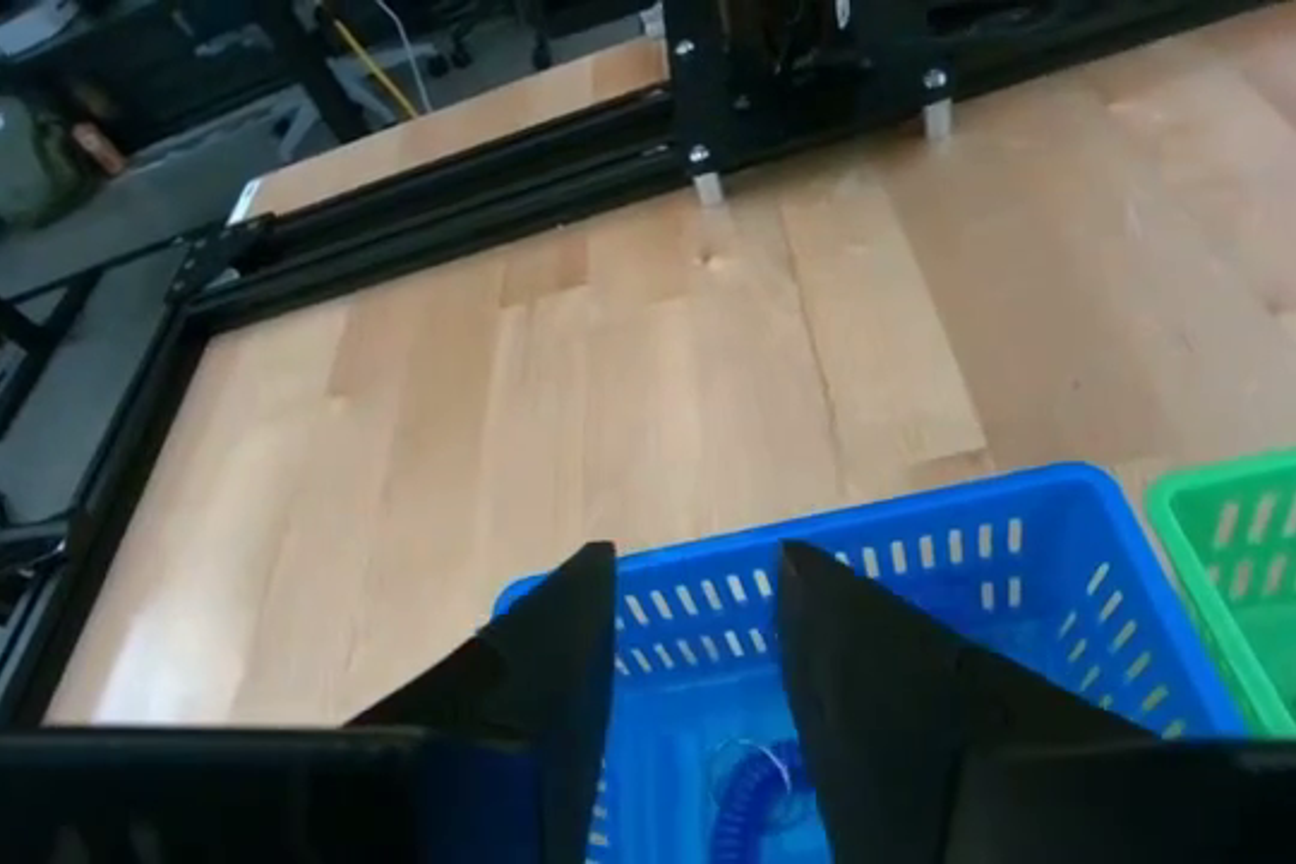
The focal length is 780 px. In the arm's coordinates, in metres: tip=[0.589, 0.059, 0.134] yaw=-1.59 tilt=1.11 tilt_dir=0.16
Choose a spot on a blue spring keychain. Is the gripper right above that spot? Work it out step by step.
Blue spring keychain: pixel (752, 781)
Spot straight below the gripper: (841, 826)
Offset right in the image ≈ -0.021 m
Offset up in the image ≈ 0.012 m
Image right, in the arm's axes = (cos(yaw), sin(yaw)) = (cos(-1.59), sin(-1.59)) = (-0.019, -1.000)
Image up, in the arm's axes = (-sin(yaw), cos(yaw)) = (1.000, -0.019)
Move = offset right × image right + offset up × image up = -0.021 × (-0.019, -1.000) + 0.012 × (1.000, -0.019) = (0.012, 0.021) m
Target = tip + move = (0.589, 0.059) + (0.012, 0.021) = (0.601, 0.080) m
Distance to move = √(0.012² + 0.021²) = 0.024 m
Lined up (within 0.02 m)? 0.024 ≥ 0.02, so no
